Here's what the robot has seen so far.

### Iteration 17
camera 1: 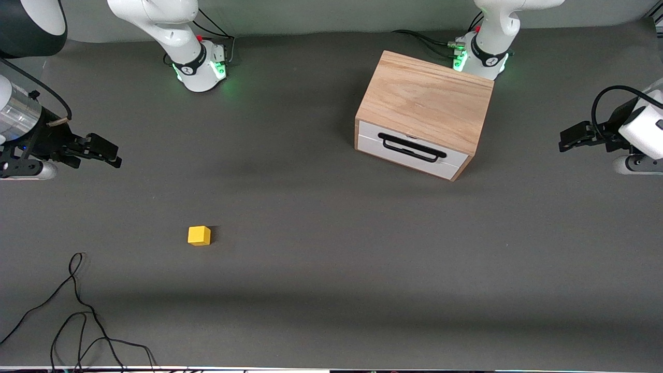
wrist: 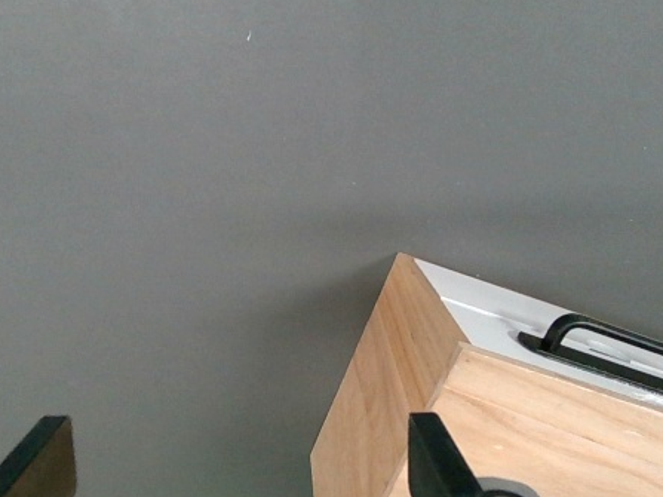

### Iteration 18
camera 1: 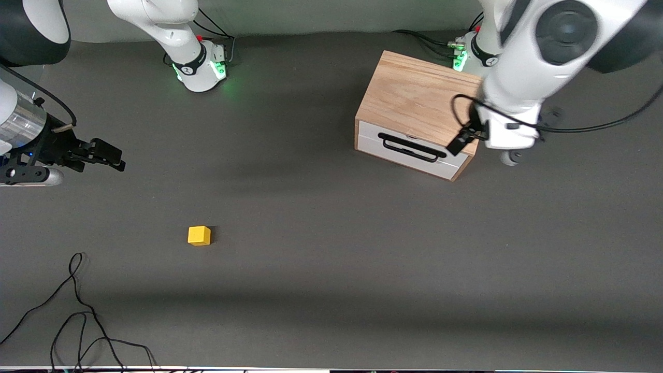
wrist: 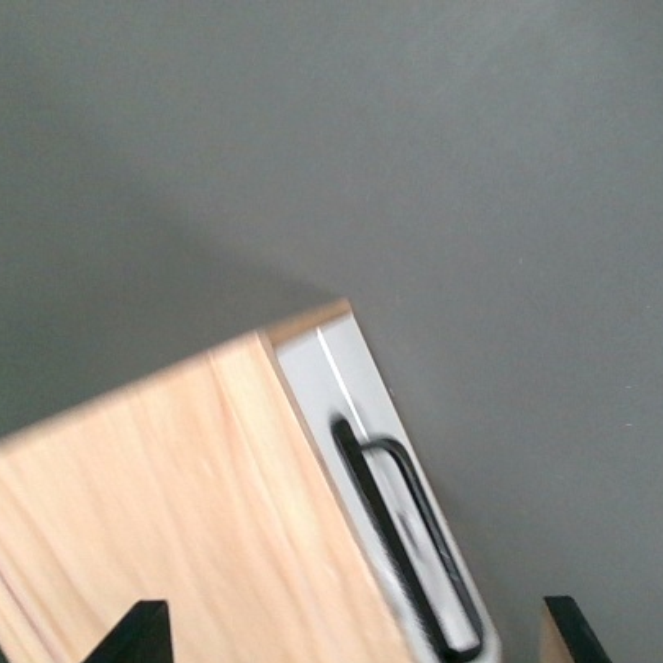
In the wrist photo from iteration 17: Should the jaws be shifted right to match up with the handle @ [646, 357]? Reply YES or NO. YES
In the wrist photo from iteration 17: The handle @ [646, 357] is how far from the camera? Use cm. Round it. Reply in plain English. 47 cm or so.
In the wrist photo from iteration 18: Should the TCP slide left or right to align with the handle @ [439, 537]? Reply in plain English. Looks like right.
